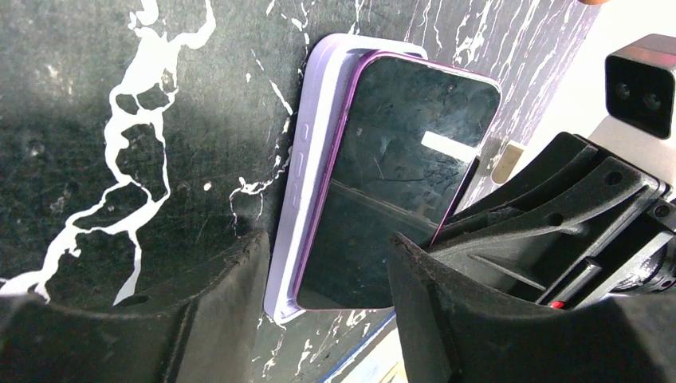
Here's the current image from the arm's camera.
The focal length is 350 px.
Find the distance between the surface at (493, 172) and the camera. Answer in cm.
approx. 51.1 centimetres

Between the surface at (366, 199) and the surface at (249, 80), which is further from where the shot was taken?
the surface at (366, 199)

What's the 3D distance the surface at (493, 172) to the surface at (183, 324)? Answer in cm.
approx. 52.5 centimetres

